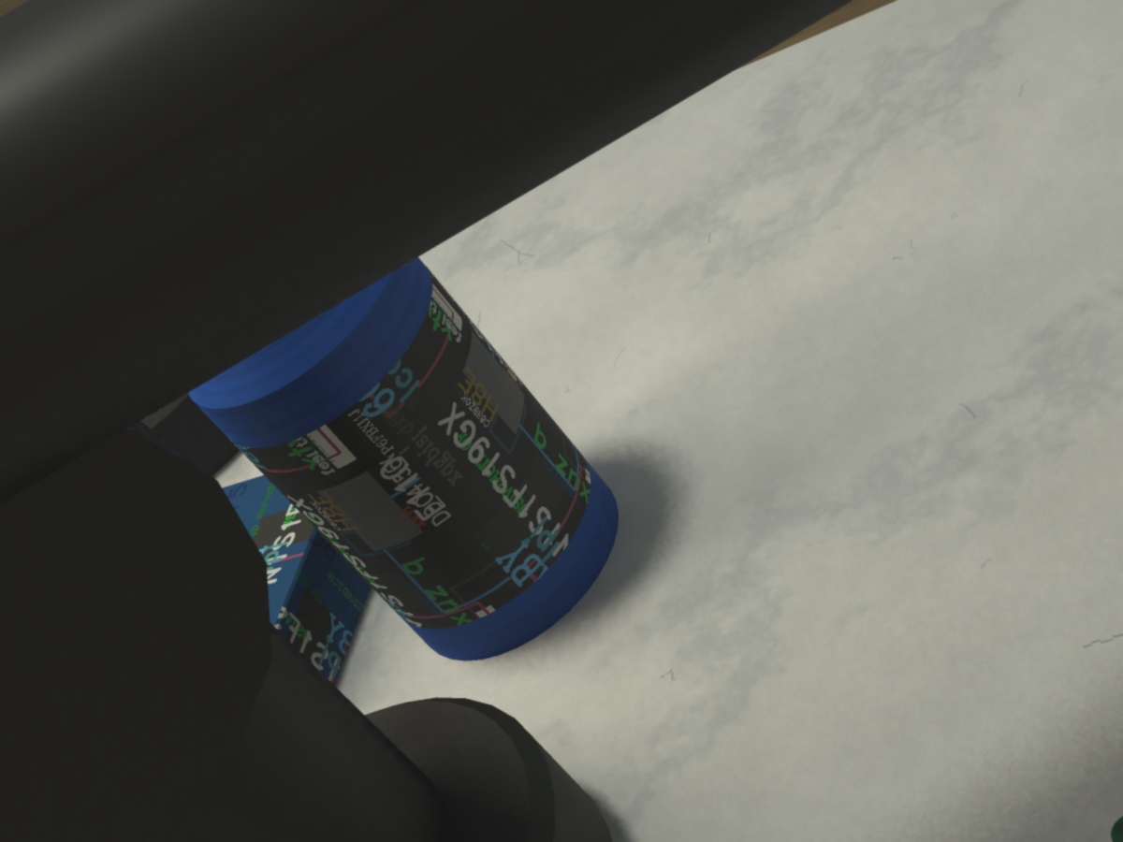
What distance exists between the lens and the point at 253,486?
647 mm

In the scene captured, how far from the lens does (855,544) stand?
1.687 ft

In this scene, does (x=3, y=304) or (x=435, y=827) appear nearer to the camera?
(x=3, y=304)

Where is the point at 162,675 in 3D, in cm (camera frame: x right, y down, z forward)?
(-7.5, 4.8, 38.7)

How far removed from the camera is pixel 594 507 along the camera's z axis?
0.57 meters

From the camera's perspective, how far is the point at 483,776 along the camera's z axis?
18.80 inches

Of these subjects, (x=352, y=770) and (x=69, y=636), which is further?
(x=352, y=770)

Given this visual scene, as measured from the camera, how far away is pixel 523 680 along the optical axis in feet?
1.81

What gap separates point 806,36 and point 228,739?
2000 mm

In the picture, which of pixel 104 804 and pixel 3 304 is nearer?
pixel 3 304

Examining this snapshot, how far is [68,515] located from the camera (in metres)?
0.37

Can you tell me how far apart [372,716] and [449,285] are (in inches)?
9.55

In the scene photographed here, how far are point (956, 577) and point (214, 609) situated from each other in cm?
18.6

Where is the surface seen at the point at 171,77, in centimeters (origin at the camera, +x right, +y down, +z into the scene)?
(-5.9, -5.2, 31.2)

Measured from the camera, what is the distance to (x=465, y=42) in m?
0.31

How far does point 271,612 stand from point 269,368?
109mm

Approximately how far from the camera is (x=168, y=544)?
38.1 centimetres
